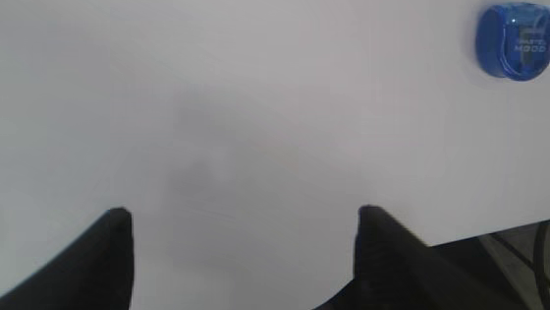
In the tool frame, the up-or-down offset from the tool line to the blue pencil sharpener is 2.5 cm up.
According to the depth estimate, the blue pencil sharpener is 24.4 cm from the camera.
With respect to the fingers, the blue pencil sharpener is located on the right.
